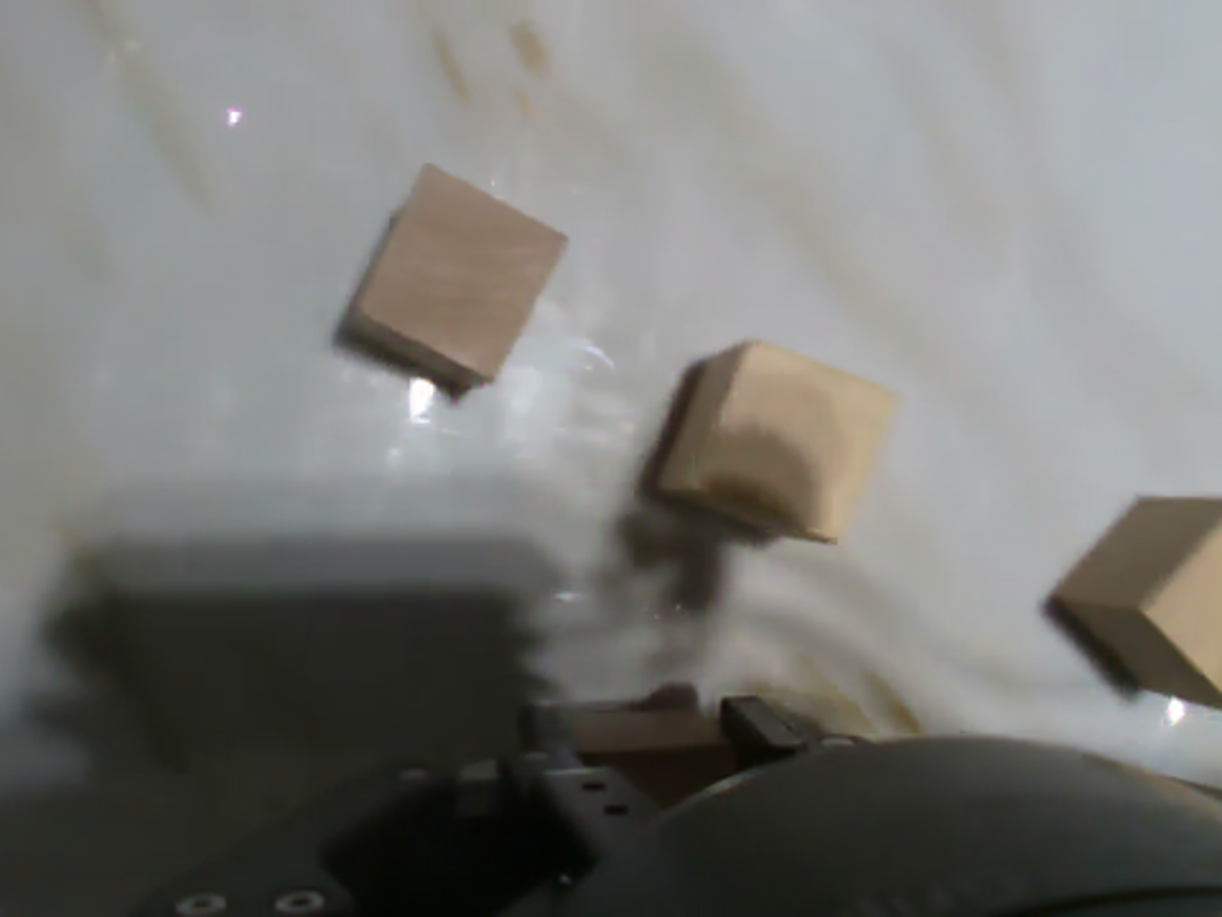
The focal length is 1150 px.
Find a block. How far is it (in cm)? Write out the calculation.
Pixel: (782, 421)
Endpoints: (686, 406), (866, 475)
Span in pixels = sqrt((866 - 686)^2 + (475 - 406)^2) = 193 px
Real span ≈ 3.6 cm
Depth = focal length * real span / span in pixels = 1150 * 3.6 / 193 = 21.5 cm
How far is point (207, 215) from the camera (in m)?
0.230
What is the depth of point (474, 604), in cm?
23.4
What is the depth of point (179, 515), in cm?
22.9
